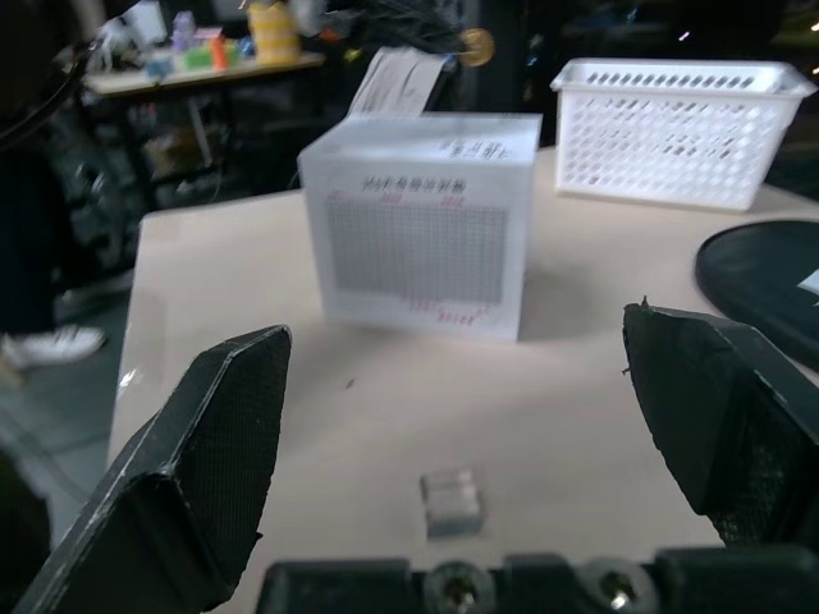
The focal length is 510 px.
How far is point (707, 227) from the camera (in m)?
0.526
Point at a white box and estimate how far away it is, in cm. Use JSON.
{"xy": [419, 201], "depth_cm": 35.5}
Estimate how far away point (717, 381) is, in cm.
7.1
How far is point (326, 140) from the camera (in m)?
0.393
